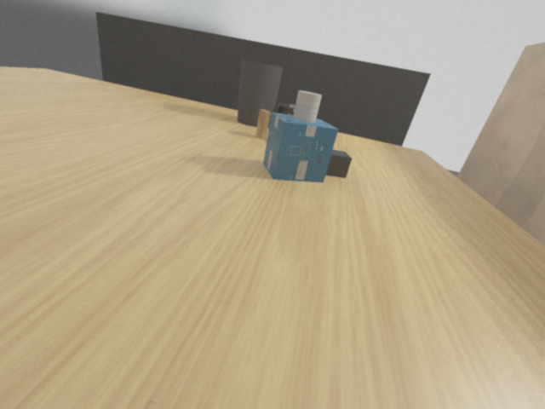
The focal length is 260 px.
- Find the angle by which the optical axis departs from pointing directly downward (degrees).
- about 63 deg
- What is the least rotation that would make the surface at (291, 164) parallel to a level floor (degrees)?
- about 90 deg
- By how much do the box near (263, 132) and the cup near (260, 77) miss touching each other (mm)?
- about 80 mm
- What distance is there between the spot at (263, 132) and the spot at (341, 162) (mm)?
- about 192 mm
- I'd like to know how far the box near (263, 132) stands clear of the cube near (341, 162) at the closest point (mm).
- about 155 mm
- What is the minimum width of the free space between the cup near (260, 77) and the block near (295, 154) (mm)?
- about 249 mm
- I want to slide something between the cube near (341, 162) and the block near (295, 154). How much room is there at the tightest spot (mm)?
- about 16 mm
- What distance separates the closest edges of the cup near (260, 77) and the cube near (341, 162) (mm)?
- about 253 mm
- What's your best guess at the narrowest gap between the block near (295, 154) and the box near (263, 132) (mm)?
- about 144 mm
